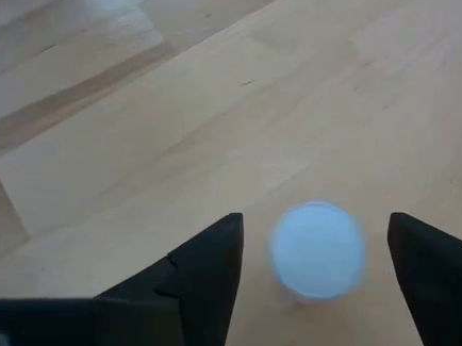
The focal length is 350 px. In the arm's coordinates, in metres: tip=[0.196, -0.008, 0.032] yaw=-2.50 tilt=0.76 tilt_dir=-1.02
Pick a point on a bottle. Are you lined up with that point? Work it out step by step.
Bottle: at (317, 249)
Where the gripper would land if lowered vertically: (315, 231)
Gap right in the picture: about -0.001 m
Gap up in the picture: about -0.008 m
Picture right, in the arm's axes = (cos(yaw), sin(yaw)) = (cos(-2.50), sin(-2.50)) = (-0.801, -0.598)
Picture up, in the arm's axes = (-sin(yaw), cos(yaw)) = (0.598, -0.801)
Move = gap right * picture right + gap up * picture up = -0.001 * (-0.801, -0.598) + (-0.008) * (0.598, -0.801) = (-0.004, 0.007) m
Target = tip + move = (0.196, -0.008) + (-0.004, 0.007) = (0.192, -0.001) m
Distance to move = sqrt((-0.004)^2 + 0.007^2) = 0.008 m
Lined up (within 0.02 m)? 0.008 < 0.02, so yes
